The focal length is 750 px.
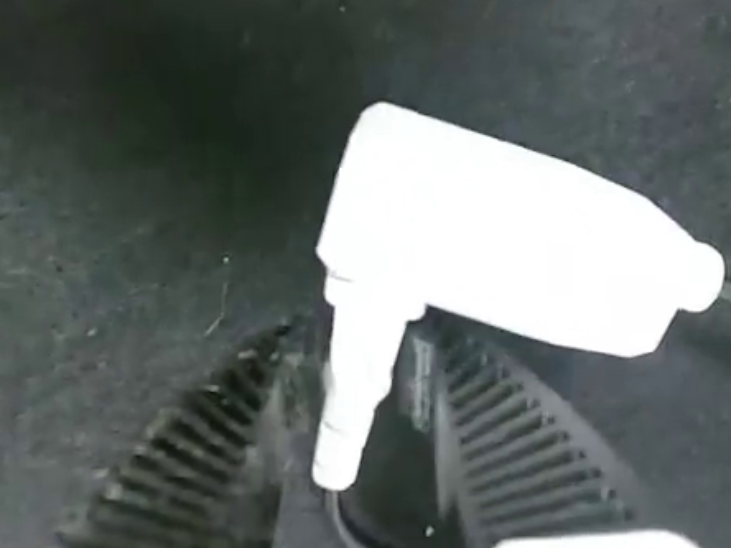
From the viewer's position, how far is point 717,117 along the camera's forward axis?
0.124 m

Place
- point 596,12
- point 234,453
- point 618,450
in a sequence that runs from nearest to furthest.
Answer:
point 234,453
point 596,12
point 618,450

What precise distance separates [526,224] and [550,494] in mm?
35

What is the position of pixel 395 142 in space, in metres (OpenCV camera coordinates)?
(0.004, -0.018, 0.102)

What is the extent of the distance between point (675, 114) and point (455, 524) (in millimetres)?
77

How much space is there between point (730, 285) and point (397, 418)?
6.4 centimetres

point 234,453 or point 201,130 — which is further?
point 201,130

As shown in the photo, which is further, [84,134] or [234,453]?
[84,134]

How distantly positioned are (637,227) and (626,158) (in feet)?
0.093

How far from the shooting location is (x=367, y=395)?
121 mm

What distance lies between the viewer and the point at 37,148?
0.126 meters

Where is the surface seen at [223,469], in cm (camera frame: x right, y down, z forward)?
(-1.8, 2.5, 9.6)

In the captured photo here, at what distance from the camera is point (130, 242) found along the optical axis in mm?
130

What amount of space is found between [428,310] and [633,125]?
0.046 metres

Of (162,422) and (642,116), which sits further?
(642,116)

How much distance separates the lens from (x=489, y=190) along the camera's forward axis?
0.334 feet

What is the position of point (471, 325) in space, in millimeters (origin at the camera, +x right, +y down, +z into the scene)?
(18, 8, 124)

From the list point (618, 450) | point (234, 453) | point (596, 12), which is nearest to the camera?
point (234, 453)

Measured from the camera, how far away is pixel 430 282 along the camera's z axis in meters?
0.107

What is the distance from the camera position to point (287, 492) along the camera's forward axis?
144mm

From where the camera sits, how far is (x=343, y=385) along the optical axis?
0.121m

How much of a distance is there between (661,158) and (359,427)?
0.068 meters

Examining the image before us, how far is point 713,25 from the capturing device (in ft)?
0.392
